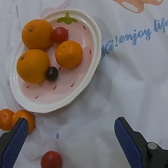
In reality, the smaller mandarin at column 69, row 53 is 44 mm wide.
The camera sees the strawberry-patterned plate at column 87, row 31 at a depth of 207 mm.
